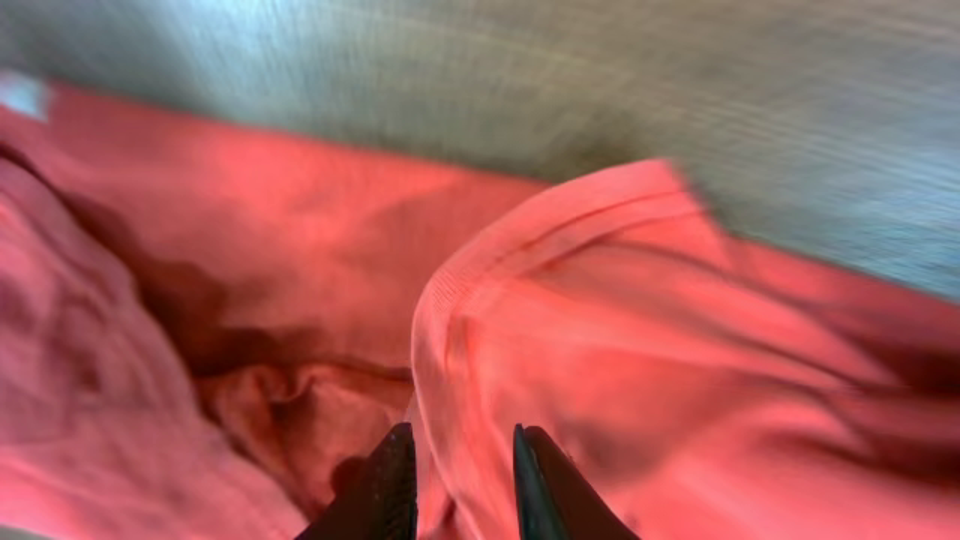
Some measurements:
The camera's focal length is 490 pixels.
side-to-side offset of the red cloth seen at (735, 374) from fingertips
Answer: Right by 6.7 cm
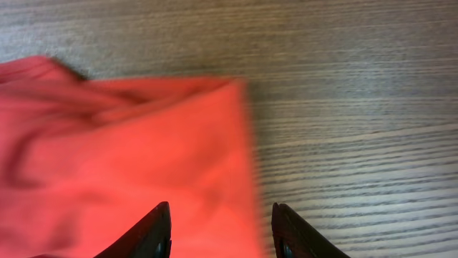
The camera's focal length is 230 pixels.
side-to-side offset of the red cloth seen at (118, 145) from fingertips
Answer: Left by 7.4 cm
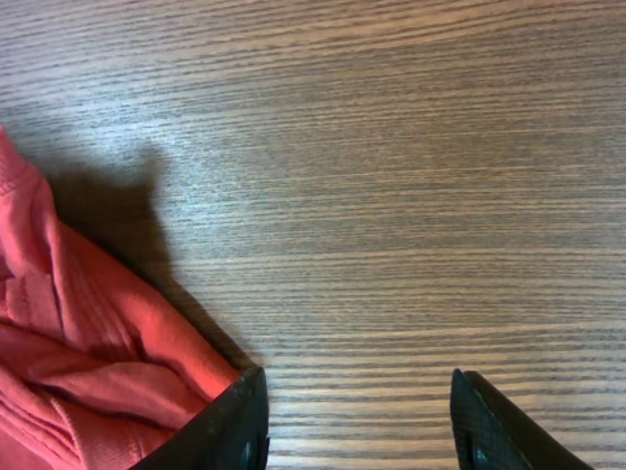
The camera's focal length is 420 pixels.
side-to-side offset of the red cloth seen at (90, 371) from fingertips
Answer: Left by 11.9 cm
